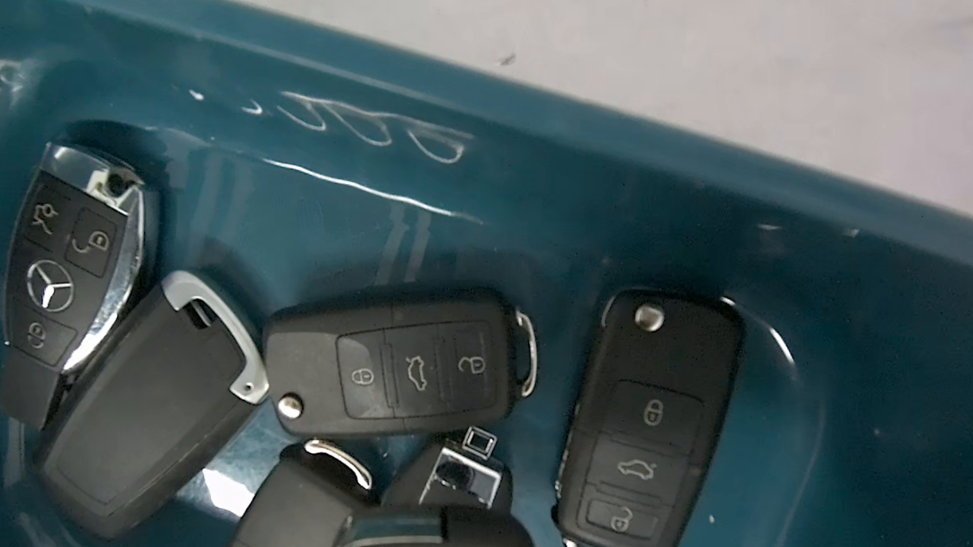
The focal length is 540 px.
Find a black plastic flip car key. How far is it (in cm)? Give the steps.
Location: (169, 393)
Edge pixels: (68, 515), (234, 310)
Size in the image = √((234 − 68)² + (515 − 310)²) = 264 px
Physical size ≈ 7.2 cm
Depth = focal length × physical size ÷ size in the image = 540 × 7.2 ÷ 264 = 14.7 cm
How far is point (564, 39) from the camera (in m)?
0.132
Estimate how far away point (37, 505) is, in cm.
16.4
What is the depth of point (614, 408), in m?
0.129
